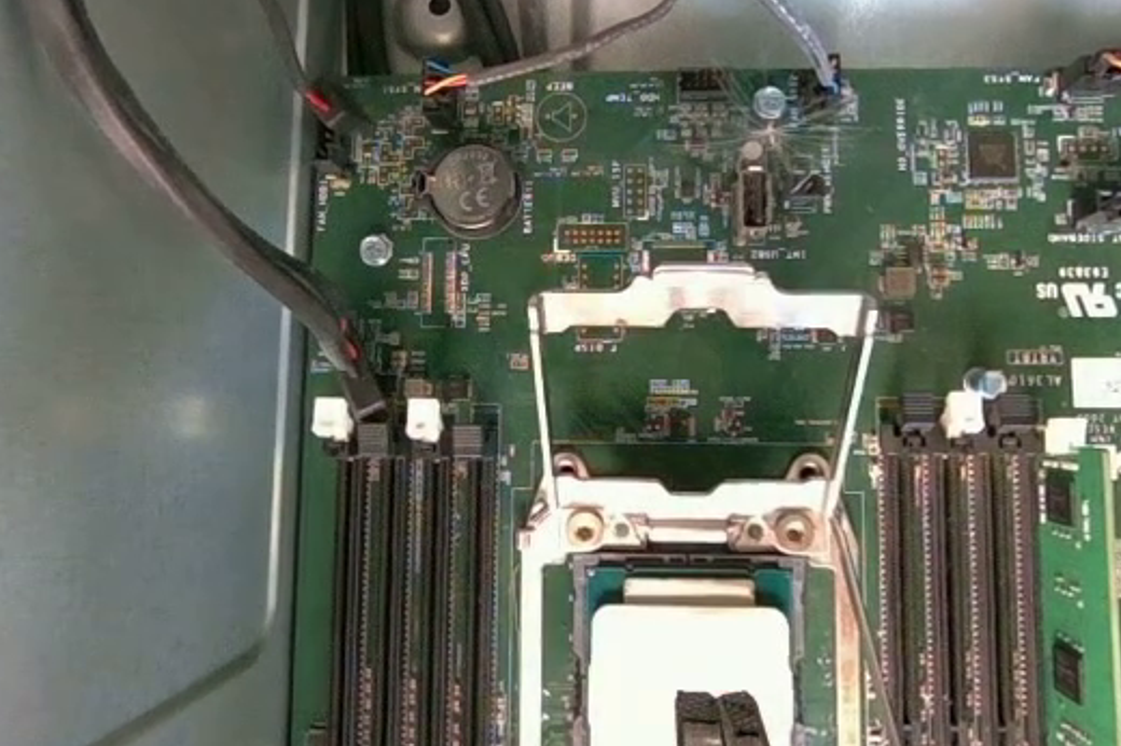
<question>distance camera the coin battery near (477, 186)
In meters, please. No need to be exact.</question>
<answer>0.20 meters</answer>
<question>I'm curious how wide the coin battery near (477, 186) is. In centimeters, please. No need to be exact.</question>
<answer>2 centimeters</answer>
